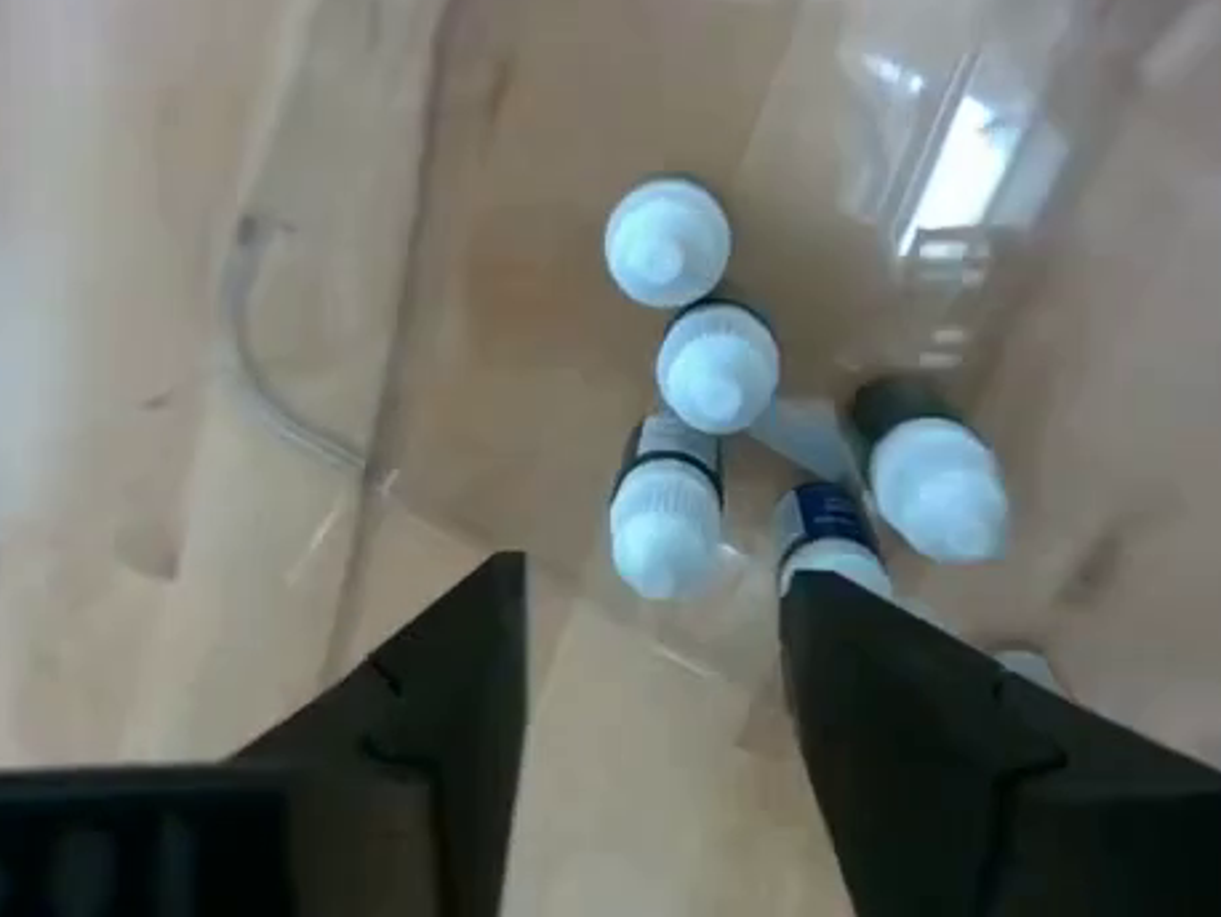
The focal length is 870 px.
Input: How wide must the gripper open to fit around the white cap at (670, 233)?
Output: 0.7 inches
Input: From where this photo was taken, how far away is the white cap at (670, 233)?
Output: 4.7 inches
